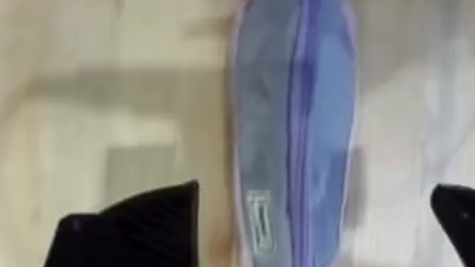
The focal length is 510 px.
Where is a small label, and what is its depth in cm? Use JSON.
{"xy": [256, 197], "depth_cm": 31.3}
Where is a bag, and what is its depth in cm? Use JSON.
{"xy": [294, 40], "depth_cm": 28.3}
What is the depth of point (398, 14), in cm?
37.7
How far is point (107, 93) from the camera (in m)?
0.373
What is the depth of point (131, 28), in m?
0.370
